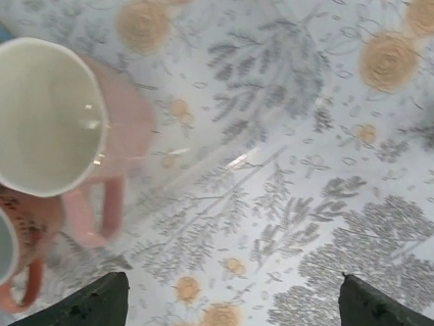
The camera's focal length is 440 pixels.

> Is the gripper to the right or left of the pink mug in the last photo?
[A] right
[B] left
A
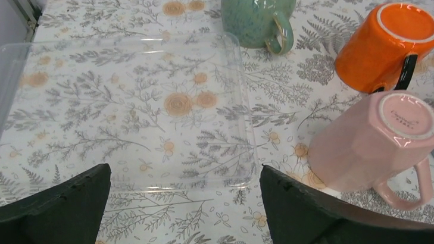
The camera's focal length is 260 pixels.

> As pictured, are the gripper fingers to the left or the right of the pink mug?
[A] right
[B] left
B
